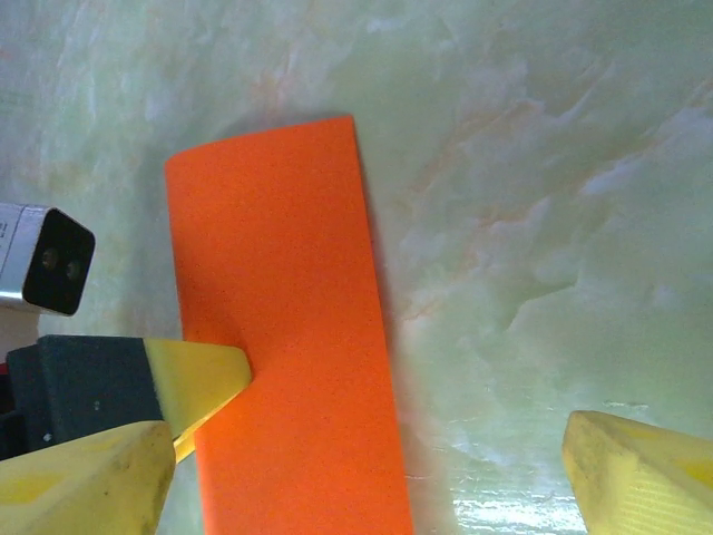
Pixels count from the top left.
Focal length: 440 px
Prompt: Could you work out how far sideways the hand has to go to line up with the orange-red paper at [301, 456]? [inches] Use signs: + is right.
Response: -1.0

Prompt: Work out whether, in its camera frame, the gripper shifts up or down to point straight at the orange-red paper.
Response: down

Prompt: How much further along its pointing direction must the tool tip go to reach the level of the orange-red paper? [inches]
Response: 2.5

